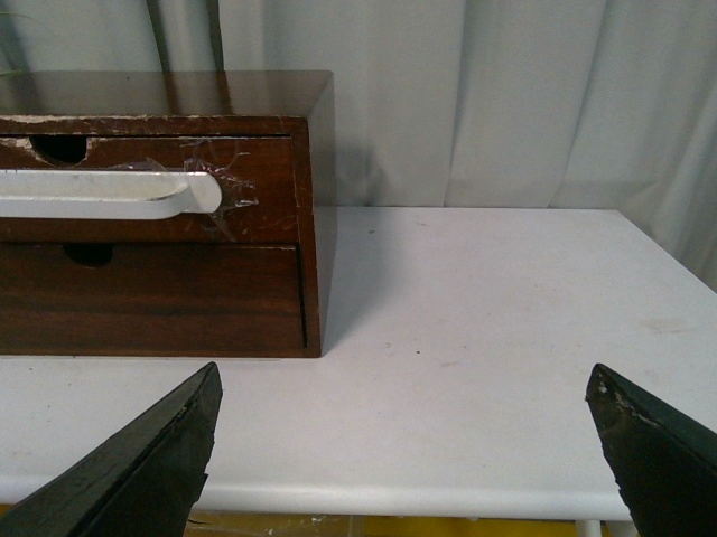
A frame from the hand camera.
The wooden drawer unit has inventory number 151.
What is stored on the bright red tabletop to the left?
The tabletop is white rather than red, and a dark brown wooden drawer unit sits on its left side.
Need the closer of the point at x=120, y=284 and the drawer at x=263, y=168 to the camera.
drawer at x=263, y=168
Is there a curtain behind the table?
Yes, a pale curtain hangs behind the table.
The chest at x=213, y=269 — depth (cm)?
34.2
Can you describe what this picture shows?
A dark brown wooden drawer unit with a white handle taped on stands on a white table in front of a pale curtain, with two dark gripper fingers in the foreground.
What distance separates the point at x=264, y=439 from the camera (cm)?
32.5
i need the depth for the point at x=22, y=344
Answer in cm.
39.1
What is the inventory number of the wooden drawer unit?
Inventory number 151.
